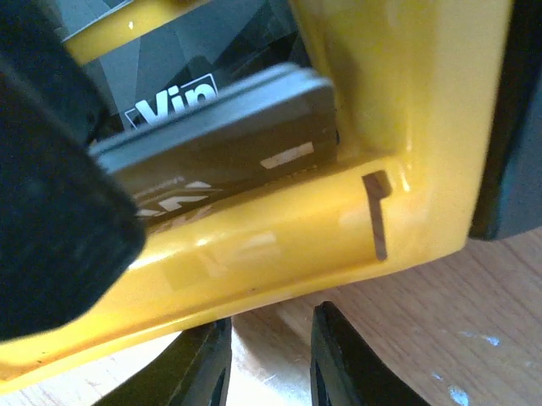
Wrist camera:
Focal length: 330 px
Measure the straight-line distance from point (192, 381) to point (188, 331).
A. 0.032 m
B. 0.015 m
B
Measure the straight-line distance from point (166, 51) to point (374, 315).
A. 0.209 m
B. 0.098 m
B
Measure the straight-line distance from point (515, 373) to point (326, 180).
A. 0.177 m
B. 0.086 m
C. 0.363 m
B
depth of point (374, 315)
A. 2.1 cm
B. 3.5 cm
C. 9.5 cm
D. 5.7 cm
C
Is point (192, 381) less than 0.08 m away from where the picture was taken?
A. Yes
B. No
A
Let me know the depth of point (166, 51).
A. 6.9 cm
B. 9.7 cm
B
